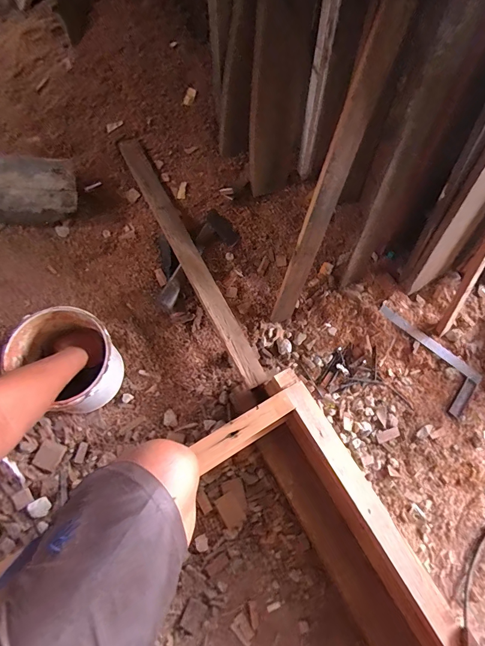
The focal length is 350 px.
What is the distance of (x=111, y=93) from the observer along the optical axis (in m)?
0.904

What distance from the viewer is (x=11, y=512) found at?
0.712m

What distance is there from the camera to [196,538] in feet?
2.384

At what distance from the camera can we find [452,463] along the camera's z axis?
0.835 meters

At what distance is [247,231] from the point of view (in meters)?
0.944

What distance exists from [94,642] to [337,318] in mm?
753

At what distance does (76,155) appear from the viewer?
0.929 meters

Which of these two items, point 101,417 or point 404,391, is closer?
point 101,417

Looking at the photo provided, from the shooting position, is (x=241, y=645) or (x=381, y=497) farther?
(x=381, y=497)

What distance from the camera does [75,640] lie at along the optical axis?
0.417m

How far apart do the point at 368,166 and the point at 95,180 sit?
72.8 cm

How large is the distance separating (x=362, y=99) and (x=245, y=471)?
759 millimetres

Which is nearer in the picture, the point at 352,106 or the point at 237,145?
the point at 352,106

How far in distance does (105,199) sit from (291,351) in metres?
0.621

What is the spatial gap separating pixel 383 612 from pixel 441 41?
3.249 feet

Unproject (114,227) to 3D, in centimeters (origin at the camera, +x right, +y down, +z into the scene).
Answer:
(-32.5, -24.5, 89.3)

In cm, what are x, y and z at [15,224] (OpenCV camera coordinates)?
(-54.9, -24.1, 85.2)

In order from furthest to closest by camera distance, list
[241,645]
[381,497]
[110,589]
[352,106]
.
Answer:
[381,497]
[241,645]
[352,106]
[110,589]

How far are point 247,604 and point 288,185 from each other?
97.5cm

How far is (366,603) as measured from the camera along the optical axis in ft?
2.294

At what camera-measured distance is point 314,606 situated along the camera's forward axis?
0.713 meters

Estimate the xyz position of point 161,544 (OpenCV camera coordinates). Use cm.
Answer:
(-10.8, 29.6, 49.3)

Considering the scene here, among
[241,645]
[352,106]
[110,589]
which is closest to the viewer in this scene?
[110,589]
